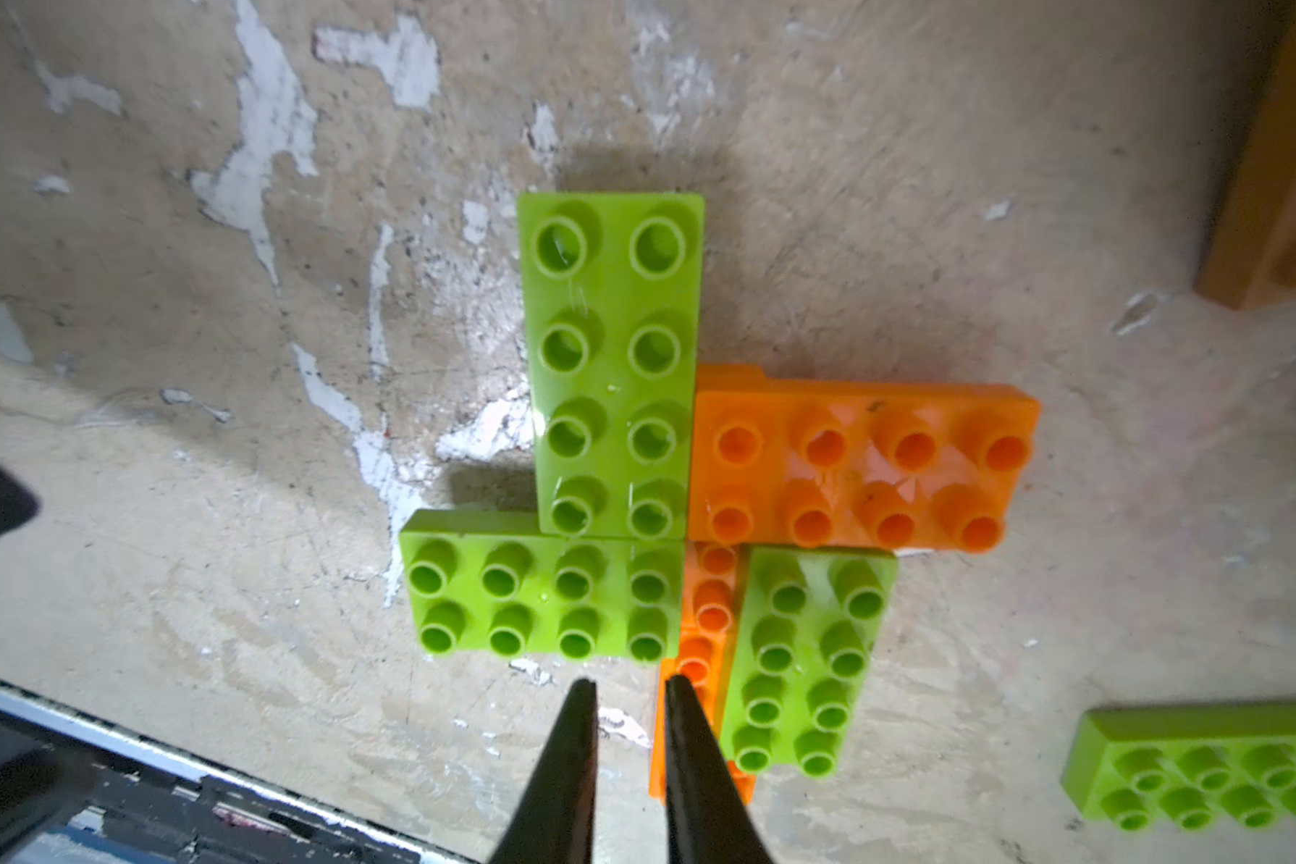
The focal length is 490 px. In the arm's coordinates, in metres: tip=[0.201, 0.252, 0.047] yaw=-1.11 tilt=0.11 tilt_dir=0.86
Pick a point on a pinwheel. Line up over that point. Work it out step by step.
Pinwheel: pixel (687, 536)
Where the gripper would land: (633, 641)
Error right in the picture ≈ 0.012 m
Error up in the picture ≈ 0.026 m
Picture right, in the arm's axes = (cos(yaw), sin(yaw)) = (cos(-1.11), sin(-1.11)) = (0.445, -0.896)
Picture up, in the arm's axes = (-sin(yaw), cos(yaw)) = (0.896, 0.445)
Move = error right × picture right + error up × picture up = 0.012 × (0.445, -0.896) + 0.026 × (0.896, 0.445) = (0.029, 0.001) m
Goal = tip + move = (0.201, 0.252) + (0.029, 0.001) = (0.230, 0.253) m
Distance to move = √(0.029² + 0.001²) = 0.029 m
Lined up before the move (within 0.02 m)? 0.029 ≥ 0.02, so no
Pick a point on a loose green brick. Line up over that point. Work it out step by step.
Loose green brick: pixel (1206, 763)
Where the gripper would land: (633, 641)
Error right in the picture ≈ 0.158 m
Error up in the picture ≈ -0.045 m
Picture right, in the arm's axes = (cos(yaw), sin(yaw)) = (cos(-1.11), sin(-1.11)) = (0.445, -0.896)
Picture up, in the arm's axes = (-sin(yaw), cos(yaw)) = (0.896, 0.445)
Move = error right × picture right + error up × picture up = 0.158 × (0.445, -0.896) + (-0.045) × (0.896, 0.445) = (0.030, -0.162) m
Goal = tip + move = (0.201, 0.252) + (0.030, -0.162) = (0.231, 0.090) m
Distance to move = √(0.030² + (-0.162)²) = 0.165 m
Lined up before the move (within 0.02 m)? 0.165 ≥ 0.02, so no
